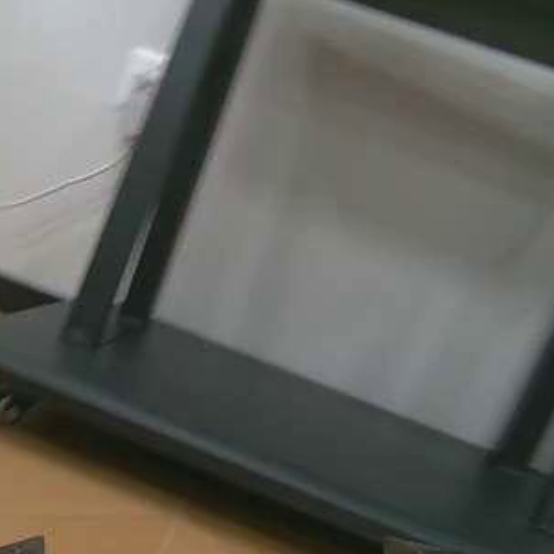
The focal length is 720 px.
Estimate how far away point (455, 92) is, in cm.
84.7
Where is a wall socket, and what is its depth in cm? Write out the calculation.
Position in the image: (142, 57)
Opposite edges: (122, 135), (150, 51)
Size in the image = sqrt((150 - 122)^2 + (135 - 51)^2) = 89 px
Physical size ≈ 10.8 cm
Depth = focal length * physical size / size in the image = 720 * 10.8 / 89 = 87.4 cm
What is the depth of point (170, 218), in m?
0.867
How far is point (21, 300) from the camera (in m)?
1.006
